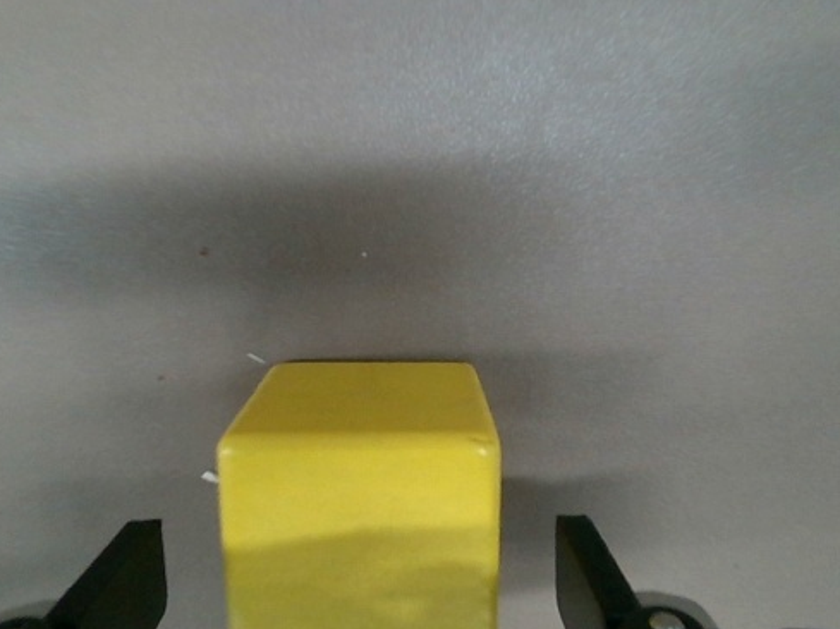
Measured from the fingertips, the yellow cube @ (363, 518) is 2 in away.
